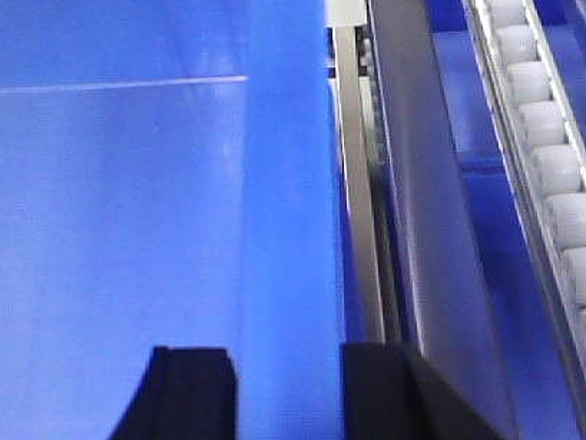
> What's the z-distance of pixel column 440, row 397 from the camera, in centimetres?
9
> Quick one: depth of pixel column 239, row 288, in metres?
0.12
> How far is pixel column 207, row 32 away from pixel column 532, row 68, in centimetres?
28
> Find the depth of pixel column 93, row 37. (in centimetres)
30
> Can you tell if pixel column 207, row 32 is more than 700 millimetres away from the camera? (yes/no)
No
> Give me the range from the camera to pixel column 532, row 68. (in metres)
0.50
